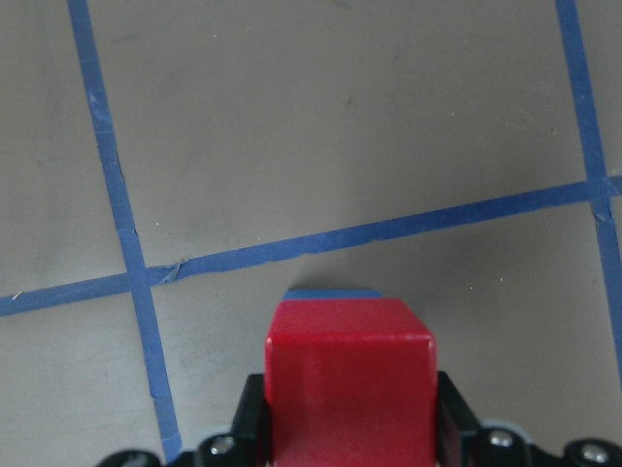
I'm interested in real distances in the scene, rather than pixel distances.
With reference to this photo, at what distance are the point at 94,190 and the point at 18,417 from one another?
128 millimetres

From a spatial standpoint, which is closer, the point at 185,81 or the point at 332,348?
the point at 332,348

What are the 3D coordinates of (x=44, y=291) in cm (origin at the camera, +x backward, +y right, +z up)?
(-23.3, -13.9, -3.0)

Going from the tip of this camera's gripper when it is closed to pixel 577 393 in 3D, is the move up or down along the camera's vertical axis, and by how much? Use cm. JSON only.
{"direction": "down", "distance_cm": 2.4}

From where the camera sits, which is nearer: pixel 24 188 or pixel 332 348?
pixel 332 348

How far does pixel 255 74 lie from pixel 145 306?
0.428 ft

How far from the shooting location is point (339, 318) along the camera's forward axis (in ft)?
0.511

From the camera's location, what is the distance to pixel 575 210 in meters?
0.226

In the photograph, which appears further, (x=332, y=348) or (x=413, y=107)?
(x=413, y=107)

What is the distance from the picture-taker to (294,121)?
0.743 feet

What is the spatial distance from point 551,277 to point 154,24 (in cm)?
23.6

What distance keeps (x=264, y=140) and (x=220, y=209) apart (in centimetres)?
4.2

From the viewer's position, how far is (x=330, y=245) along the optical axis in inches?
9.02

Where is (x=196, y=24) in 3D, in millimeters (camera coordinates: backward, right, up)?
(-225, -58, 104)

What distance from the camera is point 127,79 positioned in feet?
0.745

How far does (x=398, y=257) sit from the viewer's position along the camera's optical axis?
22.9 centimetres

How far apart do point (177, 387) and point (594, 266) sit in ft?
0.726

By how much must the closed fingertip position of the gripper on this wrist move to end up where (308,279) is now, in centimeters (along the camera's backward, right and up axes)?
(-7.0, -1.4, 3.4)

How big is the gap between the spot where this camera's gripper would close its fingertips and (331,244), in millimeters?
86

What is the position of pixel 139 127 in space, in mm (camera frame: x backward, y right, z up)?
(-228, -88, 53)

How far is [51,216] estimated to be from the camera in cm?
23.1

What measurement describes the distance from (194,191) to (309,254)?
0.218ft

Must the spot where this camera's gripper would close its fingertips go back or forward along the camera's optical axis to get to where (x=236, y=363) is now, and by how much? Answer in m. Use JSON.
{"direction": "forward", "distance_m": 0.073}

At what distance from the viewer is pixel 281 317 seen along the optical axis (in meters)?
0.157

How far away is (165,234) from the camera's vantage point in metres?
0.231
